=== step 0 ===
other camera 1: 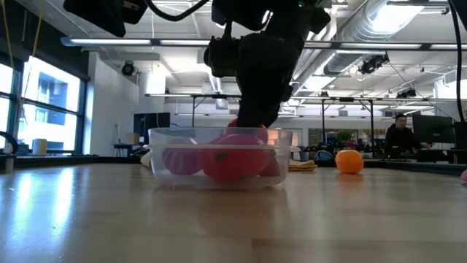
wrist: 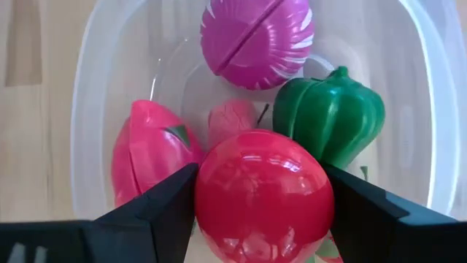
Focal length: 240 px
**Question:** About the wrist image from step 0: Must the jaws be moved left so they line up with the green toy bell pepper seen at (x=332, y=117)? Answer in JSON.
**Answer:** {"estimate": false}

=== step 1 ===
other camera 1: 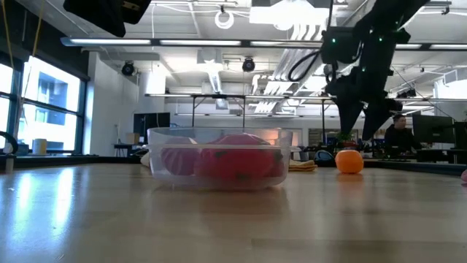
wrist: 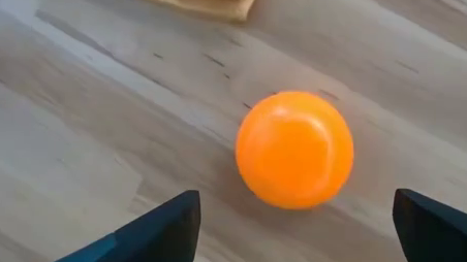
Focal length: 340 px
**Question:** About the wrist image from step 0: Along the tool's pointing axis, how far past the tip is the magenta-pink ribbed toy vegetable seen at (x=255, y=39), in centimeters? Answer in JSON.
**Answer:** {"estimate_cm": 0.7}

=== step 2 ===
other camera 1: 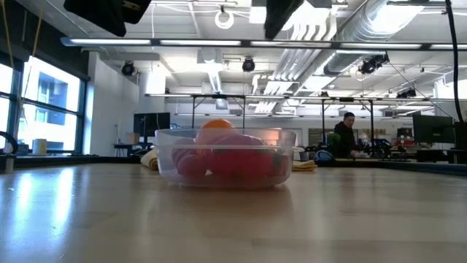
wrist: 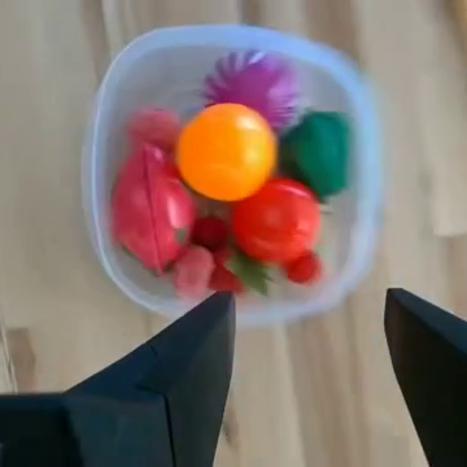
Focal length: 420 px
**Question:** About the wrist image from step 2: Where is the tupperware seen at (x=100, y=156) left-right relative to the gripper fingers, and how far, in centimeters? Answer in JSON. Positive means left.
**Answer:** {"left_cm": 12.2}

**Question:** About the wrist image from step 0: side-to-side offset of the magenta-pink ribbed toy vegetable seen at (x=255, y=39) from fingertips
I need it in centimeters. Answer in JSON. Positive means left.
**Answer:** {"left_cm": 0.2}

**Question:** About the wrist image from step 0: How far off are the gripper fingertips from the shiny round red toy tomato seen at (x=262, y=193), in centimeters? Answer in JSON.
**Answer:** {"estimate_cm": 3.3}

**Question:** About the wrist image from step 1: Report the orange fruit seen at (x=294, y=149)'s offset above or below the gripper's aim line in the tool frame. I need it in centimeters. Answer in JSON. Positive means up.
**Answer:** {"up_cm": 0.4}

